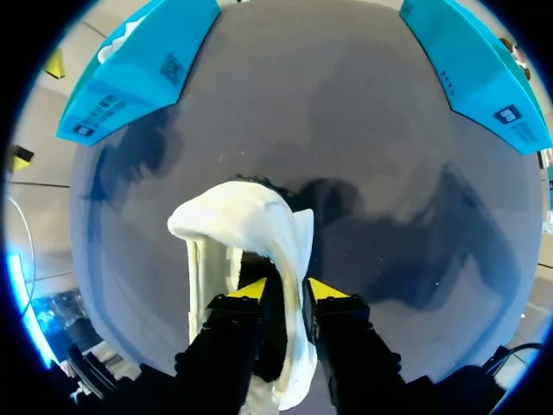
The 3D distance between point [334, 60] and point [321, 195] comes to 7.4 in.
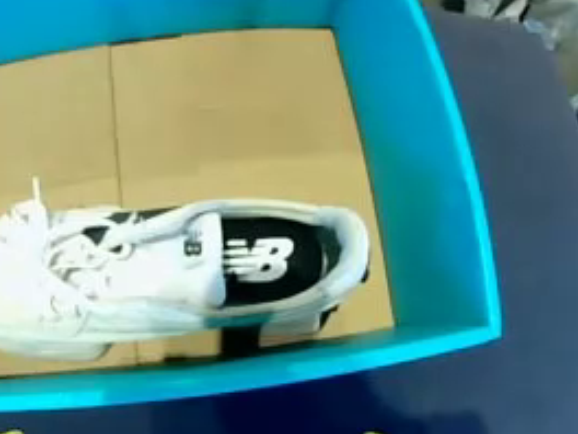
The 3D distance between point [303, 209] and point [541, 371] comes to 12.6 in.
